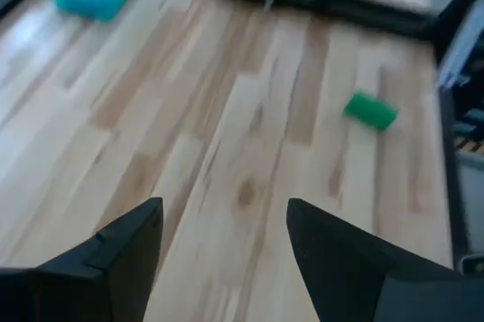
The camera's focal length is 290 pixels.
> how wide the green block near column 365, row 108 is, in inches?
In reality, the green block near column 365, row 108 is 1.4 in wide.
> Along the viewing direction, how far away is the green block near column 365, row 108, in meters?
Measured from the camera, the green block near column 365, row 108 is 0.416 m away.
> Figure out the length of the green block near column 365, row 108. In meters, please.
At full length, the green block near column 365, row 108 measures close to 0.064 m.
